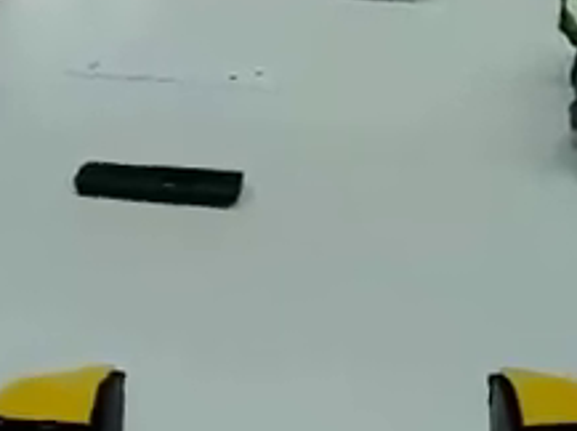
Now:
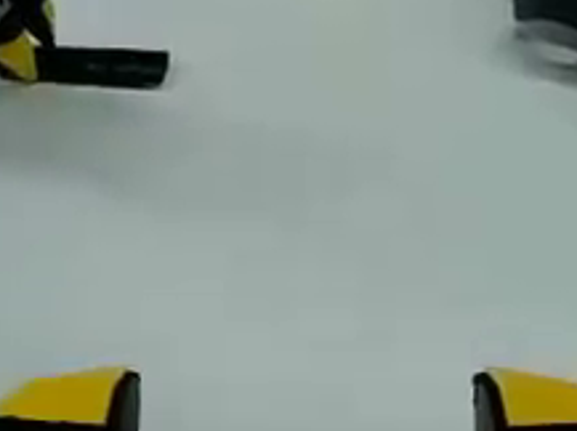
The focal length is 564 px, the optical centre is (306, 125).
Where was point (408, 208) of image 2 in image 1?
[470, 318]
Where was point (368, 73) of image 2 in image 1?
[430, 189]
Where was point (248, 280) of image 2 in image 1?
[317, 389]
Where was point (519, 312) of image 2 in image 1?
hidden
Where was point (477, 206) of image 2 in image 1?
[536, 312]
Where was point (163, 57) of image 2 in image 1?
[237, 178]
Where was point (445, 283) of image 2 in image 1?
hidden
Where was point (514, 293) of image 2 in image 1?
hidden
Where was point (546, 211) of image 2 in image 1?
out of view
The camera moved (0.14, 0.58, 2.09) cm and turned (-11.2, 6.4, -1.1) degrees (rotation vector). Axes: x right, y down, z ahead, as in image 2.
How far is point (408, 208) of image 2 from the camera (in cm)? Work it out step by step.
Same point in image 1: (470, 318)
Lens distortion: too large to triangulate
Depth: about 35.3 cm
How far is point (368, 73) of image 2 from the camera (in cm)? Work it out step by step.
Same point in image 1: (430, 189)
Lens distortion: small
Corrected for the turn = (430, 189) rotated by (11.2, -6.4, 1.1) degrees = (365, 80)
Parallax in y = 80 - 73 = 7 px, too small to triangulate
Depth: about 46.5 cm
